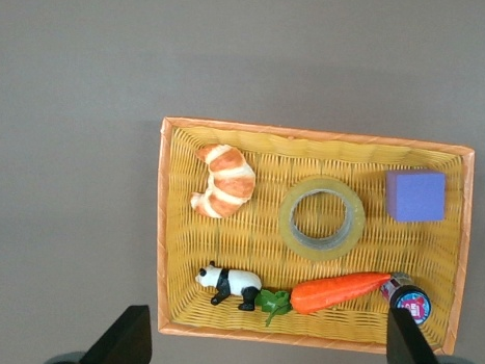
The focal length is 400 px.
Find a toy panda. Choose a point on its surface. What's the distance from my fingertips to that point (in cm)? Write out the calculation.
Where the fingertips would meet: pixel (268, 331), depth: about 16.4 cm
Toy panda: pixel (239, 283), depth: about 55.2 cm
Ahead = object depth - fingertip depth = 55.2 - 16.4 = 38.8 cm
Right of the fingertips: about -6.5 cm
Down from the fingertips: about 8.0 cm
Distance = sqrt(ahead^2 + right^2 + down^2) = sqrt(38.8^2 + (-6.5)^2 + 8.0^2) = 40.1 cm
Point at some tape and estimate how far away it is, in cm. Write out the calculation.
Location: (333, 247)
Edges: (279, 218), (365, 218)
Span in pixels = 365 - 279 = 86 px
True span: about 11.1 cm
Depth = focal length * true span / span in pixels = 400 * 11.1 / 86 = 51.6 cm
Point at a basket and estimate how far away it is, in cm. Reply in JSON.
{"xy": [243, 241], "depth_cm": 57.7}
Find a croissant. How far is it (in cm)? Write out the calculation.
Location: (232, 180)
Edges: (220, 217), (228, 146)
Span in pixels = sqrt((228 - 220)^2 + (217 - 146)^2) = 71 px
True span: about 9.4 cm
Depth = focal length * true span / span in pixels = 400 * 9.4 / 71 = 53.0 cm
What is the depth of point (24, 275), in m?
0.584
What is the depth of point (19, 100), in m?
0.557
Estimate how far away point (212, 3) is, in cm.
54.5
